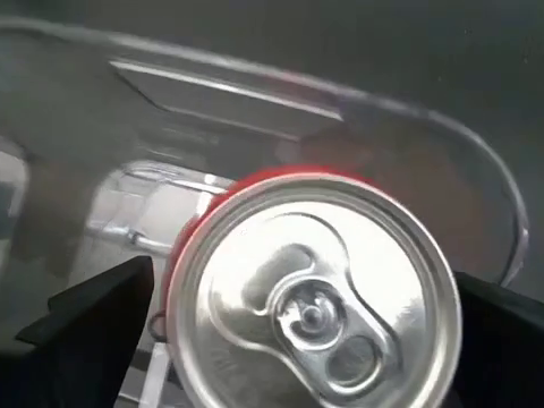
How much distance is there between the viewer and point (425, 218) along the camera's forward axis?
0.657ft

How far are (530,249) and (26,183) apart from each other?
0.28 m

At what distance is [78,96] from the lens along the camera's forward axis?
20.7cm

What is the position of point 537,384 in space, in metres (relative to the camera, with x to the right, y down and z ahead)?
(0.048, 0.033, 0.069)

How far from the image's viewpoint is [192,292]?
7.3 centimetres

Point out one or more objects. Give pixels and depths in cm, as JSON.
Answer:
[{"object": "red can", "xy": [309, 300], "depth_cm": 7.6}]

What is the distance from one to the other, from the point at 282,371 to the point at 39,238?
0.18 m

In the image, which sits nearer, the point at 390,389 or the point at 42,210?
the point at 390,389

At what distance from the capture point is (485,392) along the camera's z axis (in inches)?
3.19

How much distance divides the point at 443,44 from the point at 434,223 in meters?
0.10

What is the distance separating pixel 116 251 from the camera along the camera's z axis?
19.5 cm

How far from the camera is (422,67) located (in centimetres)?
21.2

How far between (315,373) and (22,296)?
7.37 inches

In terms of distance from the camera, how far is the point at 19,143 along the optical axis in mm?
202

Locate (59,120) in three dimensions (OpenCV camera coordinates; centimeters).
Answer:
(-12.4, -4.9, 20.5)

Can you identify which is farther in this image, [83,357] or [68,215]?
[68,215]

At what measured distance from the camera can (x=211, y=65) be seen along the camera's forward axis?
211 mm
